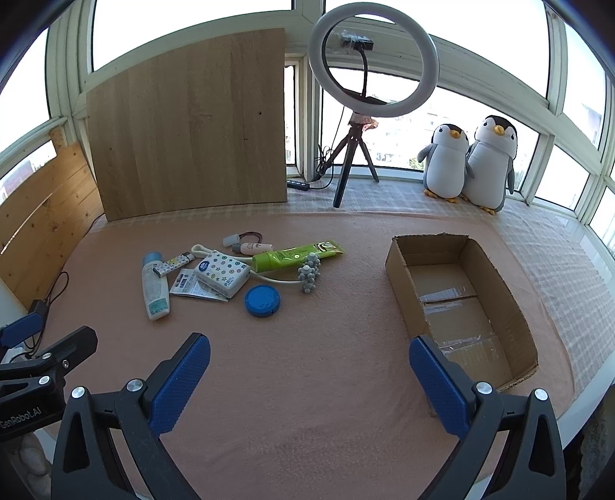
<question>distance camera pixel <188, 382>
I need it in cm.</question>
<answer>around 8.1 cm</answer>
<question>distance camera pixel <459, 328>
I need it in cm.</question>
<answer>around 29.5 cm</answer>
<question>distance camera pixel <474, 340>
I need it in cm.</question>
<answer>around 28.0 cm</answer>
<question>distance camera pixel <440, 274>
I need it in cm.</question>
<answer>around 36.8 cm</answer>
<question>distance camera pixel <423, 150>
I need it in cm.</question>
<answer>around 54.0 cm</answer>
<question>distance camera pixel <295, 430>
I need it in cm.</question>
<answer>around 21.6 cm</answer>
